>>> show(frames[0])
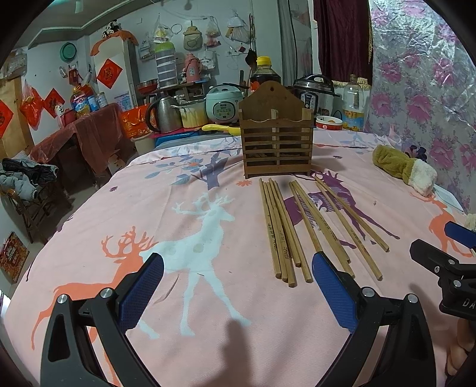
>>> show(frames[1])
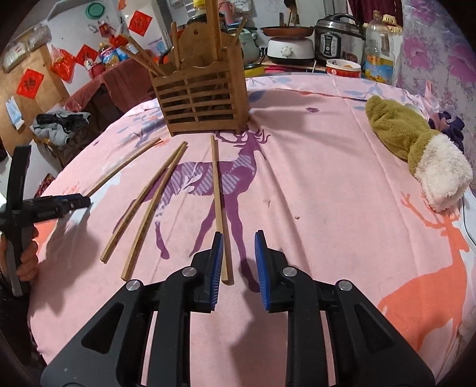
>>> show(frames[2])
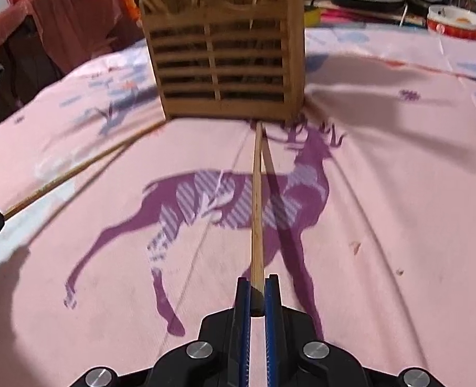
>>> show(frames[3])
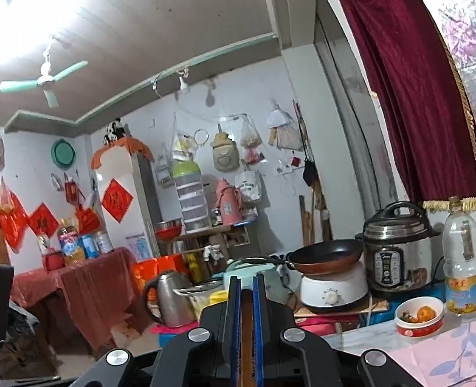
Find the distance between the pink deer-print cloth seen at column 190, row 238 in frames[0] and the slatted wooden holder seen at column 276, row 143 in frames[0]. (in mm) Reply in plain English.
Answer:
It comes to 235 millimeters.
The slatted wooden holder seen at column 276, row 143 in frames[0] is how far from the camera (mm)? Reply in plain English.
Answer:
I'd estimate 335 millimeters.
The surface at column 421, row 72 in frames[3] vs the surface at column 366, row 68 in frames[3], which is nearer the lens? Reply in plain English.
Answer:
Going with the surface at column 421, row 72 in frames[3].
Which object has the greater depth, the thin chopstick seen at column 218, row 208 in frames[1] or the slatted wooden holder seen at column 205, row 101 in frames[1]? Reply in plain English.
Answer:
The slatted wooden holder is deeper.
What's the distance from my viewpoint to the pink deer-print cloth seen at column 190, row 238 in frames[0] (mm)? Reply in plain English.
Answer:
About 231 millimeters.
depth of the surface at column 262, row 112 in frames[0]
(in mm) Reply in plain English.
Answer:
355 millimeters from the camera.
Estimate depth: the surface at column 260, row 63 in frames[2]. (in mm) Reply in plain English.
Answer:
It's 270 millimeters away.
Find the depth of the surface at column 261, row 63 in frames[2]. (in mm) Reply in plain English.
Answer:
About 270 millimeters.
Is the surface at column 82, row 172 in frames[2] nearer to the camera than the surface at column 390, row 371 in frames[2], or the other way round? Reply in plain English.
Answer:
The surface at column 390, row 371 in frames[2] is closer to the camera.
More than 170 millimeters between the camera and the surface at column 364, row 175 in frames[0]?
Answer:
yes
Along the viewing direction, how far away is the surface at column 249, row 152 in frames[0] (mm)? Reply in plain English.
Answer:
Roughly 345 millimeters from the viewpoint.
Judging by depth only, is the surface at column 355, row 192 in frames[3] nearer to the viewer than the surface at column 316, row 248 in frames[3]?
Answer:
no
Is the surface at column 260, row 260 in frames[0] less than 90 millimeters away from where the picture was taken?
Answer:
no
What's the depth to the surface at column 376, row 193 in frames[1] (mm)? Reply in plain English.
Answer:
Around 150 millimeters.
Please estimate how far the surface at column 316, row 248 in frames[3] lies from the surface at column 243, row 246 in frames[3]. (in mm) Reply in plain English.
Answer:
They're about 1331 millimeters apart.
